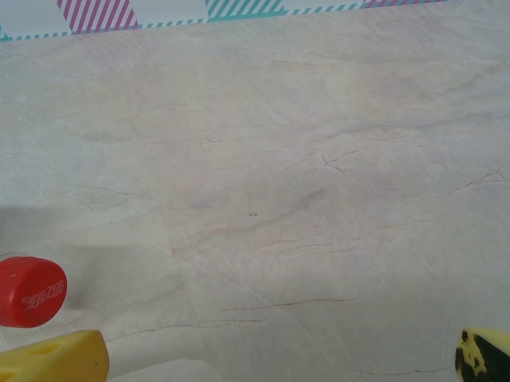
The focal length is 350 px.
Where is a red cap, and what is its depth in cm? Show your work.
Pixel: (27, 290)
Endpoints: (30, 257), (30, 327)
Apparent span = 327 - 257 = 70 px
True span ≈ 3.0 cm
Depth = focal length × true span / apparent span = 350 × 3.0 / 70 = 15.0 cm
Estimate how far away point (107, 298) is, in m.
0.182
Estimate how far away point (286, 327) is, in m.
0.162
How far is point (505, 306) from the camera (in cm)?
15.6
